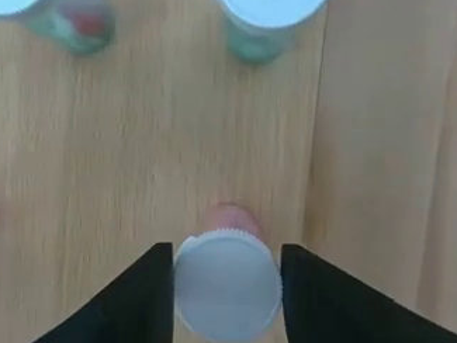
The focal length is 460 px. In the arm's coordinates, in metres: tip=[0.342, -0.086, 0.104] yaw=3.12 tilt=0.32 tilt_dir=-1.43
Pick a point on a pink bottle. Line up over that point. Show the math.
Pink bottle: pixel (225, 280)
Spot straight below the gripper: (228, 263)
Error right in the image ≈ -0.001 m
Error up in the image ≈ -0.004 m
Image right, in the arm's axes = (cos(yaw), sin(yaw)) = (cos(3.12), sin(3.12)) = (-1.000, 0.022)
Image up, in the arm's axes = (-sin(yaw), cos(yaw)) = (-0.022, -1.000)
Move = error right * image right + error up * image up = -0.001 * (-1.000, 0.022) + (-0.004) * (-0.022, -1.000) = (0.001, 0.004) m
Goal = tip + move = (0.342, -0.086) + (0.001, 0.004) = (0.343, -0.082) m
Distance to move = sqrt(0.001^2 + 0.004^2) = 0.004 m
Lined up already (within 0.02 m)? 0.004 < 0.02, so yes
